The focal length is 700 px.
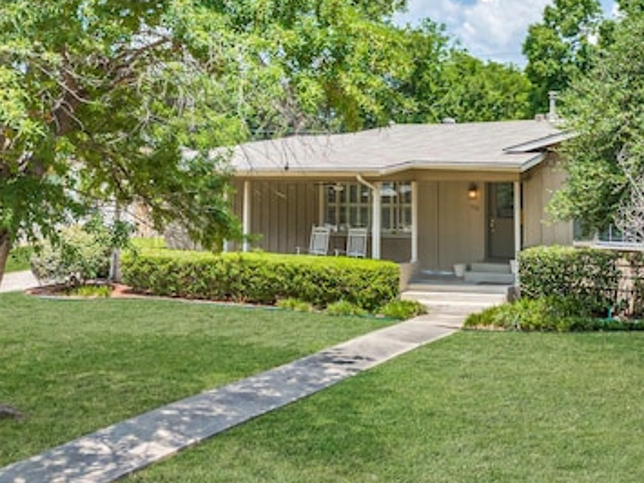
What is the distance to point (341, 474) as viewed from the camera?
5.75 meters

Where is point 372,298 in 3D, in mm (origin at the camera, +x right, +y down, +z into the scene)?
(1023, 1135, 13940)

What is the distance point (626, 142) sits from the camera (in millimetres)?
10194

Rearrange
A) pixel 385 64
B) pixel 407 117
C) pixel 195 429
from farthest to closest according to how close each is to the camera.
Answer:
1. pixel 407 117
2. pixel 195 429
3. pixel 385 64

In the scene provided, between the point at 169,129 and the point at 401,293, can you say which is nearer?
the point at 169,129

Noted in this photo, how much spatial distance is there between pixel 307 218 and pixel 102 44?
13.1 meters

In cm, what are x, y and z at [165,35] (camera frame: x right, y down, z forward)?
(-142, -188, 637)

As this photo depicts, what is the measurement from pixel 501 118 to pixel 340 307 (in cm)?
2506

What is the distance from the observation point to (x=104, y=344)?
11.3 metres

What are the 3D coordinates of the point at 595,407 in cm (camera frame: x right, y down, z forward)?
(293, 177, 738)

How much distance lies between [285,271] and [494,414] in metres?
8.02

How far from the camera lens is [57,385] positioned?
28.8ft

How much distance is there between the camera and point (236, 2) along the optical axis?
5673 millimetres

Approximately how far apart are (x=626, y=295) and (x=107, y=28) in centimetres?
1075

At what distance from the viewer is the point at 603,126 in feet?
34.6

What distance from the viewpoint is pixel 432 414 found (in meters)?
7.30

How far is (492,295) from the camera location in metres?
14.0

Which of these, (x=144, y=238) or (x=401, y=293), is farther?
(x=144, y=238)

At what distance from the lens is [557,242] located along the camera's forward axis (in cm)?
1504

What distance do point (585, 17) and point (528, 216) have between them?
23477 millimetres

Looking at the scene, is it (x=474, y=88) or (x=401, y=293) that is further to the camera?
(x=474, y=88)

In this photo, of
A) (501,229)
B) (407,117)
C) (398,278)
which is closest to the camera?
(398,278)

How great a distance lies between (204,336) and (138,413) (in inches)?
165
